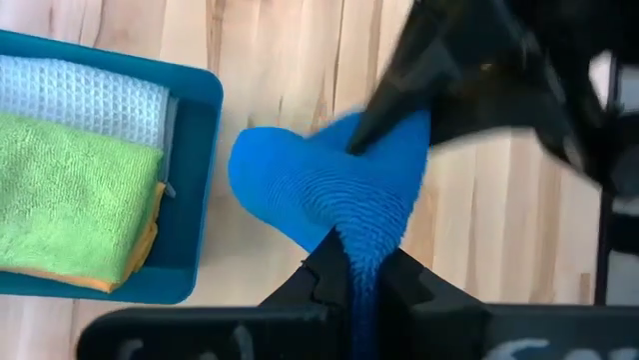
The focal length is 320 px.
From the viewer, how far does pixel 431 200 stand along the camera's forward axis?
368 mm

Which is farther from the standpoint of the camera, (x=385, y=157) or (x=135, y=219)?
(x=135, y=219)

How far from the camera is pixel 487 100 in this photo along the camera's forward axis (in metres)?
0.125

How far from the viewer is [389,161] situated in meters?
0.121

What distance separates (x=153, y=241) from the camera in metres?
0.301

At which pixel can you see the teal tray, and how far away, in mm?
(205,180), 313 mm

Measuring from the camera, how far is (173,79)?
27.3cm

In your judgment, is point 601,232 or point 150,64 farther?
point 601,232

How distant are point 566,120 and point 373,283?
0.102m

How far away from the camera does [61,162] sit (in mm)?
237

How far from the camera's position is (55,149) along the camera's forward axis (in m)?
0.237

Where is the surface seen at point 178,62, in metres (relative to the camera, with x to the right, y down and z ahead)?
(-0.141, -0.118, 0.314)

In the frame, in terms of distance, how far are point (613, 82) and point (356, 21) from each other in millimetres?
353

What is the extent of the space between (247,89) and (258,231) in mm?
144

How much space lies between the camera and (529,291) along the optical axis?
39.2 cm

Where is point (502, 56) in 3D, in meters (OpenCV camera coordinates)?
(0.067, -0.047, 0.118)

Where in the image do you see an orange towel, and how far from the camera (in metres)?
[131, 269], 0.265 metres

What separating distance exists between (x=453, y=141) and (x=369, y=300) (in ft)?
0.288

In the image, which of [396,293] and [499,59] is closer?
[396,293]
